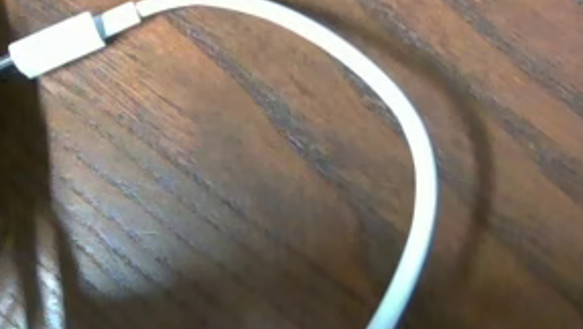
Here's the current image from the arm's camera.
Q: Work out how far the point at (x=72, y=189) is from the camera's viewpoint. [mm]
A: 124 millimetres.
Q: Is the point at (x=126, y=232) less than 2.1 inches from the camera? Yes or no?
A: No.
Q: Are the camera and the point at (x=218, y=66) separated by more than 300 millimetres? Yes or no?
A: No.
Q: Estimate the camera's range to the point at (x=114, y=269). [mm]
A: 121 millimetres.
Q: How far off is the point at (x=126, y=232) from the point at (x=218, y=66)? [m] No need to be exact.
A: 0.04 metres.
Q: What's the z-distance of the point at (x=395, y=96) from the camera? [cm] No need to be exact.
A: 12 centimetres.
